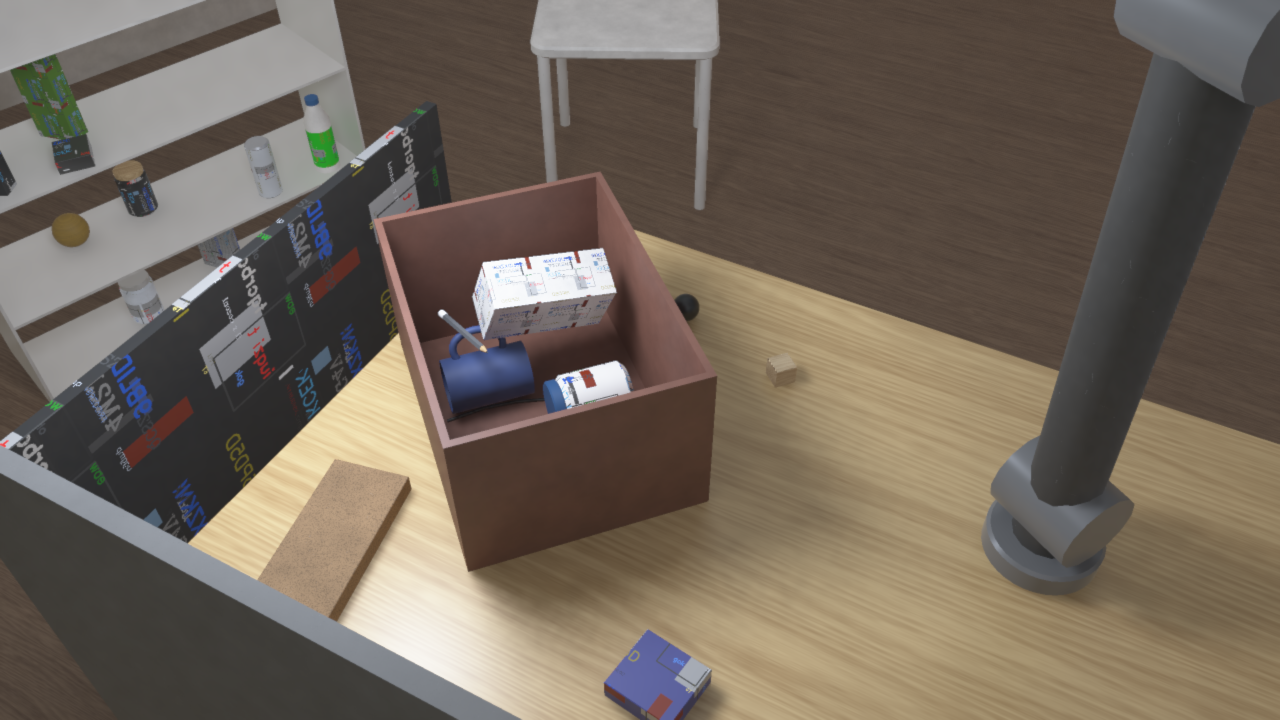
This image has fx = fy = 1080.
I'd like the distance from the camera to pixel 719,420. 1.42m
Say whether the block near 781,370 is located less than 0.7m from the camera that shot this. no
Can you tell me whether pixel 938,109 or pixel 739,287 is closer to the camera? pixel 739,287
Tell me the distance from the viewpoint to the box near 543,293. 1.33m
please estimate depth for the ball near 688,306 1.52m
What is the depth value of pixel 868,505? 1.32m
